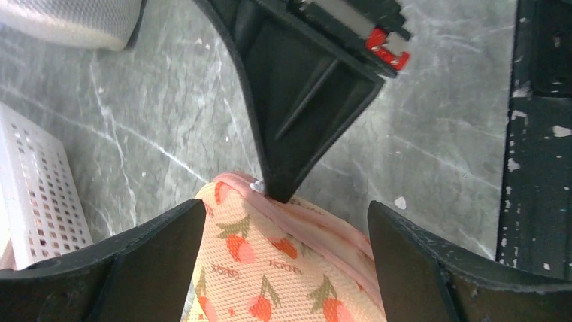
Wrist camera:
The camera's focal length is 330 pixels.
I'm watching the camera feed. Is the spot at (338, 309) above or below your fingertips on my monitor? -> below
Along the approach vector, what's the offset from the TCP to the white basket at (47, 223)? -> 2.7 inches
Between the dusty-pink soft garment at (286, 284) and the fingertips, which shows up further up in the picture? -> the fingertips
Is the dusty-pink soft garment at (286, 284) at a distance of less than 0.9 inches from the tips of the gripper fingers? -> no
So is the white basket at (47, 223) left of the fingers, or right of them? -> left
